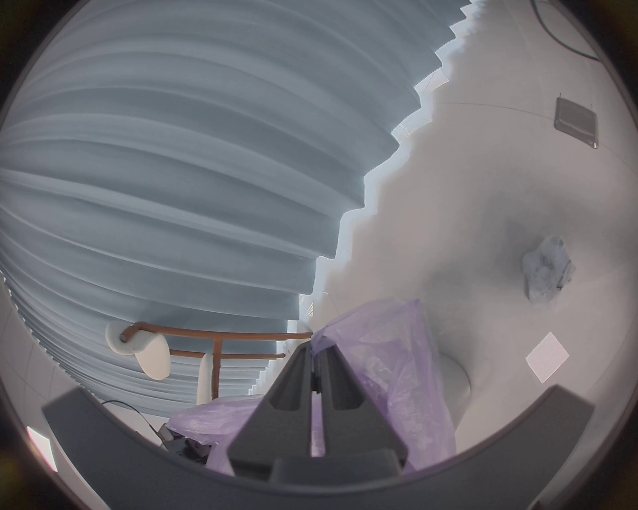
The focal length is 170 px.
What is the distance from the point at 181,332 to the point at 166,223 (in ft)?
1.20

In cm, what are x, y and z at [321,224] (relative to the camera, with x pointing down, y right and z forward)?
(-11.1, 1.0, 60.5)

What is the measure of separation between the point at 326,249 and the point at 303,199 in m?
0.19

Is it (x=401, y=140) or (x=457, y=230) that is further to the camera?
(x=401, y=140)

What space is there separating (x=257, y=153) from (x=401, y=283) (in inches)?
19.03

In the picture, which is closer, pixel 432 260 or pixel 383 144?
pixel 432 260

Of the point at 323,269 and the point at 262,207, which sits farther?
the point at 323,269

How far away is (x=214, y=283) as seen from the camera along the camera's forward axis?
0.62 metres

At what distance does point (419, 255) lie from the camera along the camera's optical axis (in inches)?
15.13

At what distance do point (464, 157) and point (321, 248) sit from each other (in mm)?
501

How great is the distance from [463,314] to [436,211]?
24.3 cm

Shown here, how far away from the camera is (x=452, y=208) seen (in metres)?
0.33

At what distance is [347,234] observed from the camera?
655mm

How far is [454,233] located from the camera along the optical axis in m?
0.32

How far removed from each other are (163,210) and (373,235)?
61.7cm

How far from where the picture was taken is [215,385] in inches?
16.93

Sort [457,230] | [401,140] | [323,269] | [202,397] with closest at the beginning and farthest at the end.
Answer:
[457,230], [202,397], [401,140], [323,269]

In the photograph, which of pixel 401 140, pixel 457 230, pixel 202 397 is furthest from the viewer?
pixel 401 140

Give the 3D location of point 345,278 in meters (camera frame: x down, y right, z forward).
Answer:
(0.081, 0.094, 0.612)

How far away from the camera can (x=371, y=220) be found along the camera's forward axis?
557mm

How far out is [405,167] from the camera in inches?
18.20

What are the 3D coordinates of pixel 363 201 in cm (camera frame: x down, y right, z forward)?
(-17.9, 14.6, 54.4)

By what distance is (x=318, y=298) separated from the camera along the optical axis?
73.1cm
